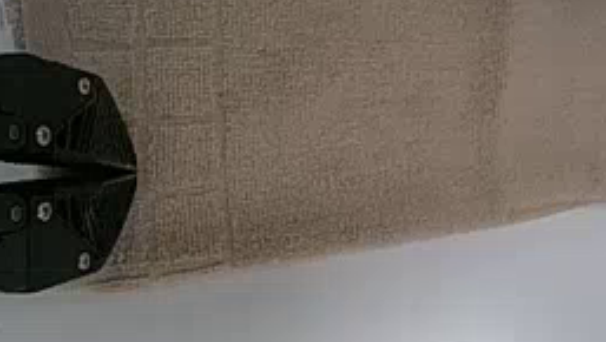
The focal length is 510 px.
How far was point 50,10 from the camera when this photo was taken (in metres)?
0.190

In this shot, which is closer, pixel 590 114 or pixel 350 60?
pixel 350 60

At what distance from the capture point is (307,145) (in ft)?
0.782

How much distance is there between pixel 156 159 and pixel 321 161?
0.076m

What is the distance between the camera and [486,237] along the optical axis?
28.3 centimetres

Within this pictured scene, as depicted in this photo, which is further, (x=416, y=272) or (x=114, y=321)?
(x=416, y=272)

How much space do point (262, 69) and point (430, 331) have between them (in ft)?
0.543

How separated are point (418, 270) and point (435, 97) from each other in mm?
90

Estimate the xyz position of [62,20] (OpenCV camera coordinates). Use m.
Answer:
(-0.090, -0.057, 0.191)

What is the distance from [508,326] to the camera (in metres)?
0.299

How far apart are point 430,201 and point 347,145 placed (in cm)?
5.8

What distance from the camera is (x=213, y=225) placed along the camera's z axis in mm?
223

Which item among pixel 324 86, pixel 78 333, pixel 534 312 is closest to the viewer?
pixel 78 333

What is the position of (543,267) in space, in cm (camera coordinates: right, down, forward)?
(14.3, 5.8, 30.3)

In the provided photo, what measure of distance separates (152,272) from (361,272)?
0.101 m

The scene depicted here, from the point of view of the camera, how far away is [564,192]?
0.999ft

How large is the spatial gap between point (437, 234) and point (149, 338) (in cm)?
15.0

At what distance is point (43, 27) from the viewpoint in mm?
190

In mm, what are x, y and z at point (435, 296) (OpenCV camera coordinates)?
(71, 67, 274)

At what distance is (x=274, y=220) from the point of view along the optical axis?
23.5cm

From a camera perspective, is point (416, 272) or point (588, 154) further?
point (588, 154)

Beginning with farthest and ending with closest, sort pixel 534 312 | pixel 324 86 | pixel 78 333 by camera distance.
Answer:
1. pixel 534 312
2. pixel 324 86
3. pixel 78 333

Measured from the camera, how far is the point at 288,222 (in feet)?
0.782
